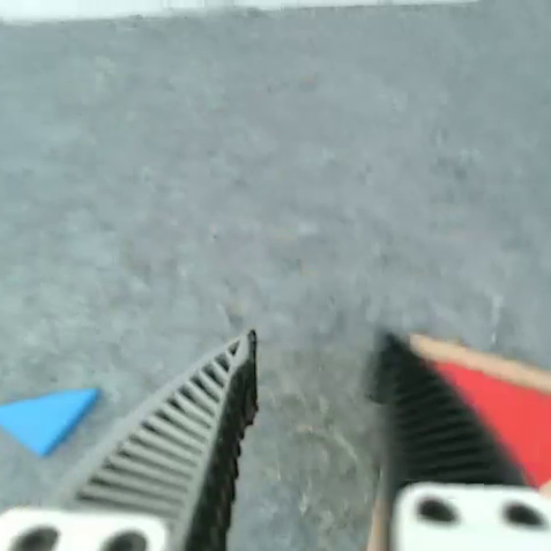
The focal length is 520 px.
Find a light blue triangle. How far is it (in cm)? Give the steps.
Position in the image: (42, 417)
Opposite edges: (40, 396), (52, 450)
Apparent size = √((52 - 40)² + (450 - 396)²) = 55 px
Actual size ≈ 2.3 cm
Depth = focal length · actual size / apparent size = 520 · 2.3 / 55 = 21.7 cm
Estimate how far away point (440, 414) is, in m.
0.099
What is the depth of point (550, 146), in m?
0.264
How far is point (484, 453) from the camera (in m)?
0.088
